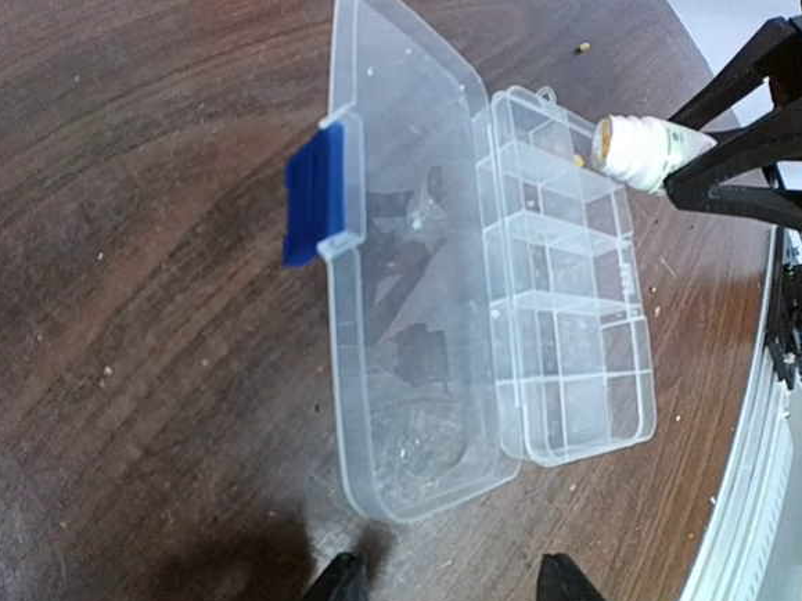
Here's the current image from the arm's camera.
If the picture were mirrored top-to-bottom, would the lid then sit nearer the bottom edge than the blue latch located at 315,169?
no
If the camera had to dodge the small white bottle located at 637,151, which way should it dodge, left or right?
left
If this image were rotated 180 degrees, on which side of the lid would the blue latch be, right or left?
right
Which would a lidar pulse from the camera bounce back from later: the blue latch or the lid?
the lid
Sliding a ruler held flat across the picture from its top edge downward, which of the lid or the blue latch does the ruler reach first?
the blue latch
Cutting a strip off one side of this photo to lose the lid but keep the blue latch, which side should I cut, right or left?
right
